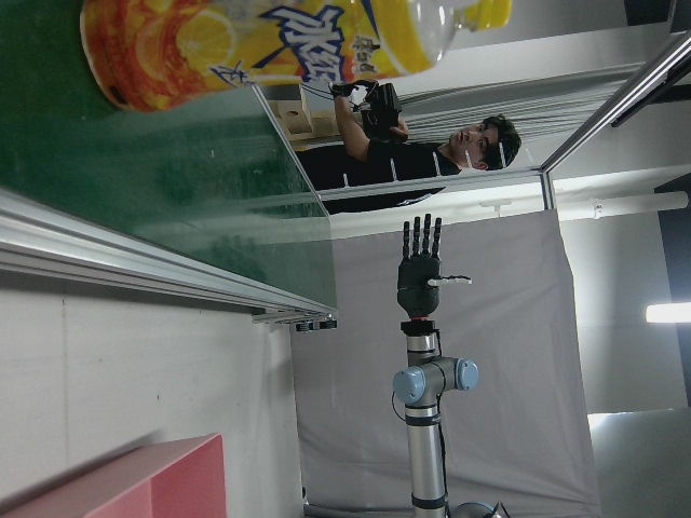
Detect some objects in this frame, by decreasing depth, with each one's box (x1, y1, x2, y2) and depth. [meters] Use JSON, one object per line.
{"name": "grey curtain", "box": [292, 212, 600, 518], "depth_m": 1.583}
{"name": "yellow drink bottle", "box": [81, 0, 511, 111], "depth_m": 0.250}

